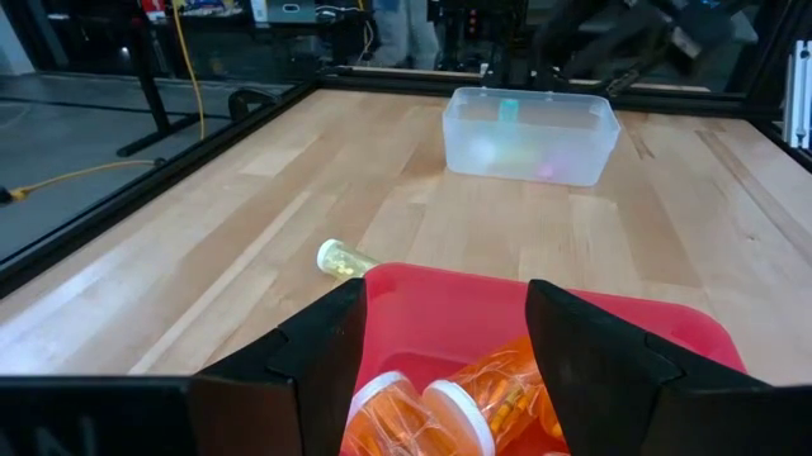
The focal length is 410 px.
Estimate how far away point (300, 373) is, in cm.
6.4
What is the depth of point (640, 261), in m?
0.346
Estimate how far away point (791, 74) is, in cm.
56.2
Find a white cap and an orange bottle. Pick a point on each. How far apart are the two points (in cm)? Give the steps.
White cap: at (454, 409), depth ≈ 18.4 cm
Orange bottle: at (393, 428), depth ≈ 18.1 cm
Gap across the image ≈ 2.8 cm
Depth gap = 18.4 - 18.1 = 0.3 cm
Distance = √(gap across the image² + depth gap²) = √(2.8² + 0.3²) = 2.8 cm
